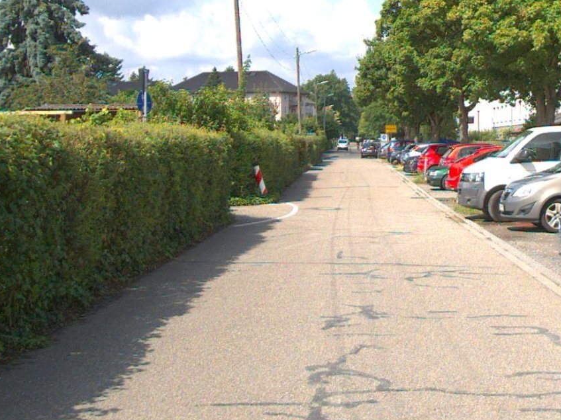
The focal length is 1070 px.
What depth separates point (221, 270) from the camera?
13.3 metres

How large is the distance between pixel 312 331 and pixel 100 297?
2.74m

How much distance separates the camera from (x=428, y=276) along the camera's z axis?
1256cm

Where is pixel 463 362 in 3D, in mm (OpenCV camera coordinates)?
(1300, 1032, 7600)

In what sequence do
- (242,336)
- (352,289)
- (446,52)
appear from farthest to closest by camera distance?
(446,52), (352,289), (242,336)

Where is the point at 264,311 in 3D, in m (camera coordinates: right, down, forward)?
(-0.14, 0.90, 10.03)

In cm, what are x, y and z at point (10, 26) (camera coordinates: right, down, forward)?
(-1439, -946, 5856)

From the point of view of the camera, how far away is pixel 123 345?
27.5ft

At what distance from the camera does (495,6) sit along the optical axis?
73.3 feet

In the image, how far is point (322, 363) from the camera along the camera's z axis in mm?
7629

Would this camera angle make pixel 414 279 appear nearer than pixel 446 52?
Yes

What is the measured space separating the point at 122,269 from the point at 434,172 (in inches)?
1004

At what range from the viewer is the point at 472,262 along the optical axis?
14136 millimetres

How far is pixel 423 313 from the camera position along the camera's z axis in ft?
32.6

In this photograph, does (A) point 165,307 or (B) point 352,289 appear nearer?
(A) point 165,307

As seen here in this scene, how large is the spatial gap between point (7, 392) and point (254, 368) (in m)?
1.63

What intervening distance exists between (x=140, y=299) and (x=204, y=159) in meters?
7.03

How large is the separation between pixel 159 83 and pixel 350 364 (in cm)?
2018

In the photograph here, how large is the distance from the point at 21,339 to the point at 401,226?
504 inches

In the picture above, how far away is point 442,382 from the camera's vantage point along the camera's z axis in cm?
711

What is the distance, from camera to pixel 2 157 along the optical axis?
25.4 feet

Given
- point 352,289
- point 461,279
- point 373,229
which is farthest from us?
point 373,229

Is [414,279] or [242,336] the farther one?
[414,279]
